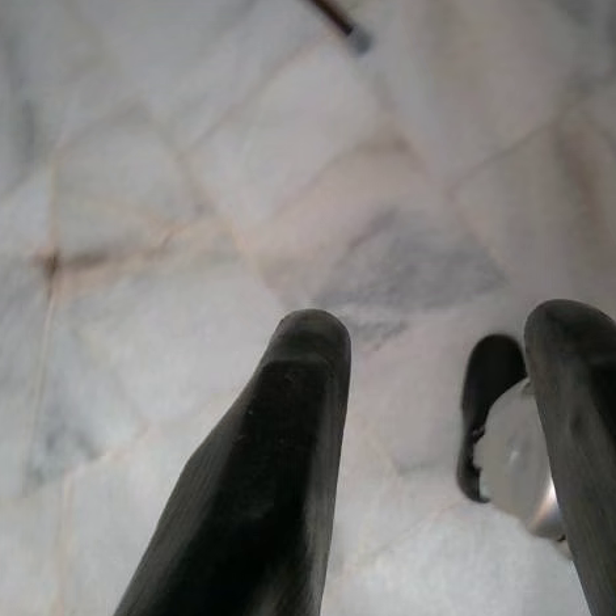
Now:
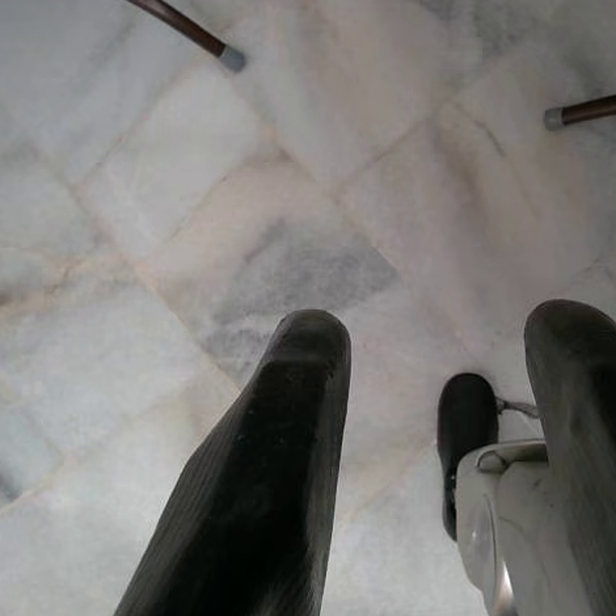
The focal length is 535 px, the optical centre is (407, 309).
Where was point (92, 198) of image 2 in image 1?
[200, 166]
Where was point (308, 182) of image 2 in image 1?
[423, 174]
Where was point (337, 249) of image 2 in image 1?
[446, 245]
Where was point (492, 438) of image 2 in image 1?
hidden
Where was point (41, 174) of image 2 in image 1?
[150, 137]
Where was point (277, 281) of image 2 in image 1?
[381, 270]
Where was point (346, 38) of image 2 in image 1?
[475, 31]
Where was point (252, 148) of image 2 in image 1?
[368, 133]
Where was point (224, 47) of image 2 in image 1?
[353, 27]
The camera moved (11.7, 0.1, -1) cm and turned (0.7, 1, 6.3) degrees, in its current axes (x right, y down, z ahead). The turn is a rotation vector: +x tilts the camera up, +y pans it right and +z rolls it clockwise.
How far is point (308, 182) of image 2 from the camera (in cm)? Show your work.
In image 1: (423, 174)
Lens distortion: small
Corrected for the turn = (423, 174) rotated by (-0.7, -1, -6.3) degrees = (399, 181)
Disparity in x = 399 − 308 = 91 px
Pixels from centre = 399 − 407 = -8 px
Depth = (focal length × move right − pixels from centre × move ahead) ÷ disparity = (535 × 11.7 − (-8) × (-1)) ÷ 91 = (6259.5 − 8) ÷ 91 = 6251.5 ÷ 91 = 68.7 cm
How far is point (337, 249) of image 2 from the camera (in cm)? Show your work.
In image 1: (446, 245)
Lens distortion: small
Corrected for the turn = (446, 245) rotated by (-0.7, -1, -6.3) degrees = (430, 248)
Disparity in x = 430 − 337 = 93 px
Pixels from centre = 430 − 407 = 23 px
Depth = (focal length × move right − pixels from centre × move ahead) ÷ disparity = (535 × 11.7 − 23 × (-1)) ÷ 93 = (6259.5 − (-23)) ÷ 93 = 6282.5 ÷ 93 = 67.6 cm
